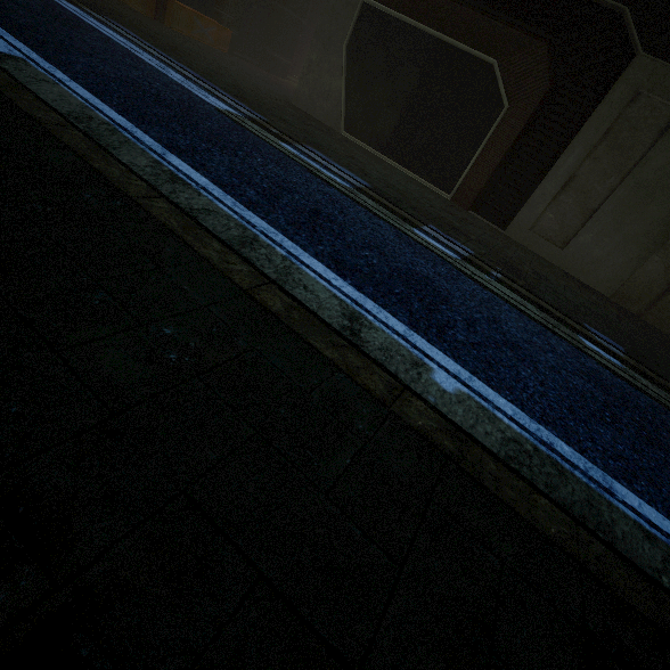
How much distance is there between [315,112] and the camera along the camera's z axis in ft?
38.9

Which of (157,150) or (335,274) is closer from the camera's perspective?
(335,274)

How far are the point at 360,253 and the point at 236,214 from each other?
141 centimetres

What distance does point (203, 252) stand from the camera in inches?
104

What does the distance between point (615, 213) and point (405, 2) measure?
25.4ft

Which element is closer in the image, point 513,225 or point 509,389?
point 509,389

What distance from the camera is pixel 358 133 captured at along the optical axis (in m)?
11.4

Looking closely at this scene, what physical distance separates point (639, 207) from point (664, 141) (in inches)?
54.7

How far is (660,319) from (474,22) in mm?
8705

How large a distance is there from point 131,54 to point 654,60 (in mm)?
10857

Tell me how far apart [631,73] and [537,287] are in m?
5.86

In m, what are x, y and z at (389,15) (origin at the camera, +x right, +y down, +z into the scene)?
(1.48, -8.80, 10.05)

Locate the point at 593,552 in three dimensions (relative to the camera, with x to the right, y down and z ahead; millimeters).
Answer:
(1427, 1199, 2024)

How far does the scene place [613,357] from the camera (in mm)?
5535

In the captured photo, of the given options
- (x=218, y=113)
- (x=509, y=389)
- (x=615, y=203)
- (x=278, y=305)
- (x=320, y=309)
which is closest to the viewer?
(x=278, y=305)

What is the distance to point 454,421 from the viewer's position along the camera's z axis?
2492 millimetres

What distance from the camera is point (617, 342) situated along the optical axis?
19.8 feet

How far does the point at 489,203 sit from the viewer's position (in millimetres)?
10233

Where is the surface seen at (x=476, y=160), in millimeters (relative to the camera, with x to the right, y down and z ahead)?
(3880, -4798, 10021)

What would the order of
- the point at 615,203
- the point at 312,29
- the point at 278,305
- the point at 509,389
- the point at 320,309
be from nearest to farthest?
the point at 278,305 → the point at 320,309 → the point at 509,389 → the point at 615,203 → the point at 312,29

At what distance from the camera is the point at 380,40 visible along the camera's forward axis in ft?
33.9

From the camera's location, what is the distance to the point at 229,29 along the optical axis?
15500mm
